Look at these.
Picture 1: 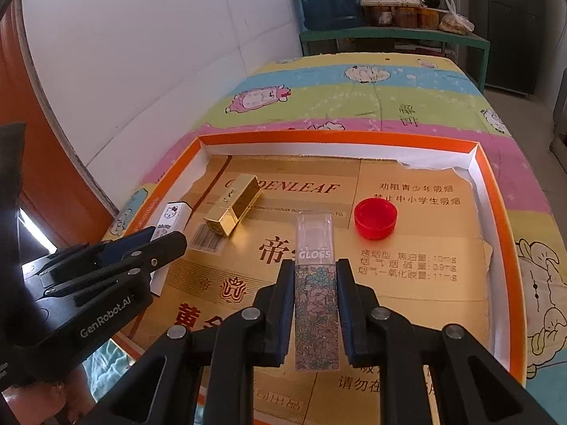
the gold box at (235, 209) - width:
2.5 cm.
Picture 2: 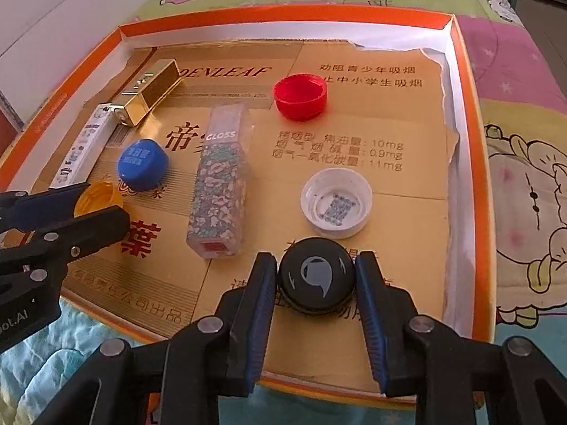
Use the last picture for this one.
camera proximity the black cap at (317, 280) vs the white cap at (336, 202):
The black cap.
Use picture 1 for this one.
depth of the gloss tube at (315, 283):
11.2 cm.
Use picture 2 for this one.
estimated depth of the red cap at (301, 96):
18.6 cm.
